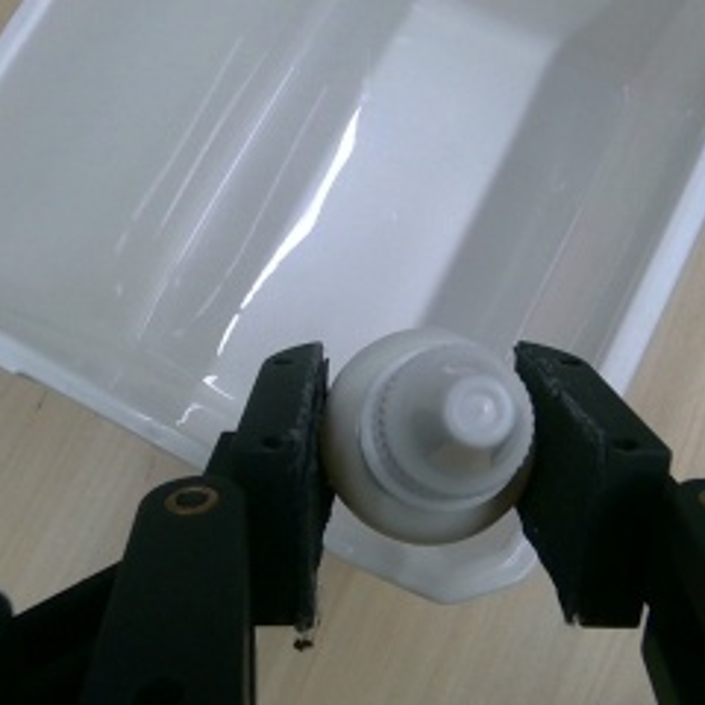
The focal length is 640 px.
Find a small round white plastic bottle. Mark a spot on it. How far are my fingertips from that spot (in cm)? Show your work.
Where the fingertips would meet: at (418, 395), depth ≈ 11.4 cm
Small round white plastic bottle: at (430, 439), depth ≈ 7.9 cm
Forward = object depth - fingertip depth = 7.9 - 11.4 = -3.5 cm
Right of the fingertips ≈ -0.1 cm
Down from the fingertips ≈ 0.3 cm
Straight-line distance = √(forward² + right² + down²) = √((-3.5)² + (-0.1)² + 0.3²) = 3.5 cm
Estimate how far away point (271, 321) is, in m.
0.281
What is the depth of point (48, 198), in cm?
20.6
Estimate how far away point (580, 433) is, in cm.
8.1
